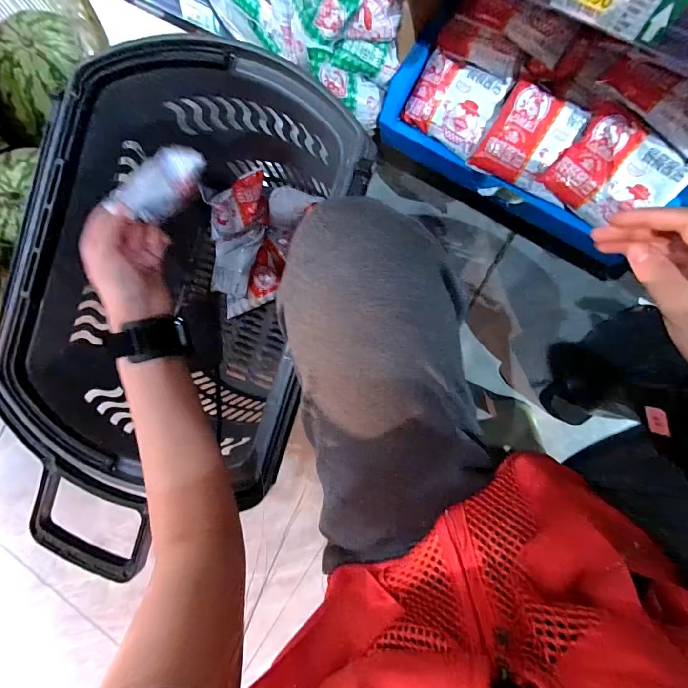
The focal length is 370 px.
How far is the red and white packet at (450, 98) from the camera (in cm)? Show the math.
Edges: (509, 79), (465, 160)
Real span ≈ 12.8 cm
Span in pixels = sqrt((509 - 465)^2 + (160 - 79)^2) = 92 px
Depth = focal length * real span / span in pixels = 370 * 12.8 / 92 = 51.5 cm
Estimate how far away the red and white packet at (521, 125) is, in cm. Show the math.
Edges: (553, 96), (502, 179)
Real span ≈ 12.6 cm
Span in pixels = sqrt((553 - 502)^2 + (179 - 96)^2) = 97 px
Depth = focal length * real span / span in pixels = 370 * 12.6 / 97 = 48.1 cm
